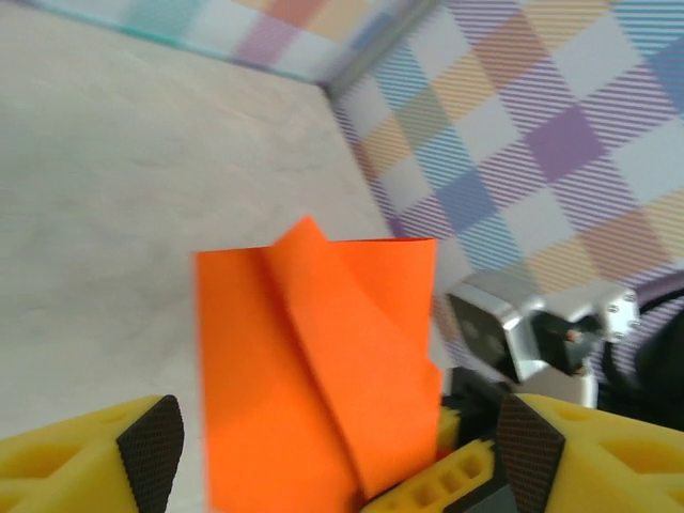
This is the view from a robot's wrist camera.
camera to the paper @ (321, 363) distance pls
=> 15 cm or so.
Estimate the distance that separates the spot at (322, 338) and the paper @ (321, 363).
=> Straight line: 1 cm.
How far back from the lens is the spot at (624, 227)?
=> It's roughly 61 cm from the lens.
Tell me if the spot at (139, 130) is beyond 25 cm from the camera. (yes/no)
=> Yes.
